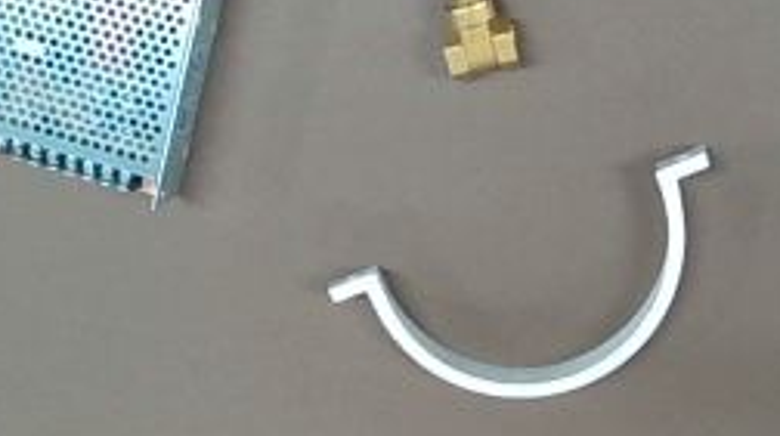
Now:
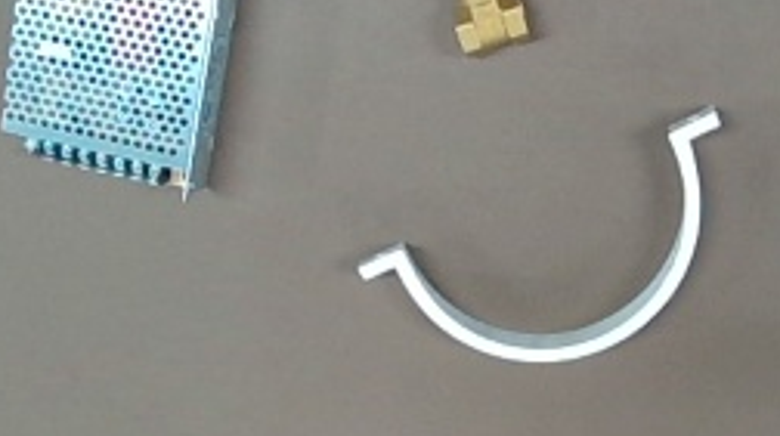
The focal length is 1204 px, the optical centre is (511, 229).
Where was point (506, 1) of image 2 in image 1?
[497, 25]
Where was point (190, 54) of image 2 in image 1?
[168, 59]
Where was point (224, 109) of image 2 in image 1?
[200, 118]
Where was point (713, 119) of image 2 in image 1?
[703, 158]
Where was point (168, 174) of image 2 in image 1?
[139, 181]
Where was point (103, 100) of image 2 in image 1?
[76, 101]
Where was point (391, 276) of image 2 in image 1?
[362, 300]
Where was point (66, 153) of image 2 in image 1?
[35, 153]
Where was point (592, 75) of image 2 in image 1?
[581, 106]
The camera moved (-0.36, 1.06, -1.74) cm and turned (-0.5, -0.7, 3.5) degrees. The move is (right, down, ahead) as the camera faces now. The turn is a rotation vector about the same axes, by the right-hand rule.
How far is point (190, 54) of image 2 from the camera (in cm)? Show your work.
Match in image 1: (168, 59)
Lens distortion: small
Without the rotation = (168, 59) rotated by (0.5, 0.7, -3.5) degrees = (173, 70)
Disparity in x = 173 - 190 = -17 px
Pixels from centre = 173 - 511 = -338 px
Depth = (focal length · move right - pixels from centre · move ahead) / disparity = (1204 · (-0.36) - (-338) · (-1.74)) / (-17) = (-433.44 - 588.12) / (-17) = -1021.56 / (-17) = 60.1 cm
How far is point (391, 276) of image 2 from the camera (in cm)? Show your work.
Match in image 1: (362, 300)
Lens distortion: small
Without the rotation = (362, 300) rotated by (0.5, 0.7, -3.5) degrees = (381, 298)
Disparity in y = 298 - 276 = 22 px
Pixels from centre = 298 - 229 = 69 px
Depth = (focal length · move down - pixels from centre · move ahead) / disparity = (1204 · 1.06 - 69 · (-1.74)) / 22 = (1276.24 - (-120.06)) / 22 = 1396.3 / 22 = 63.5 cm
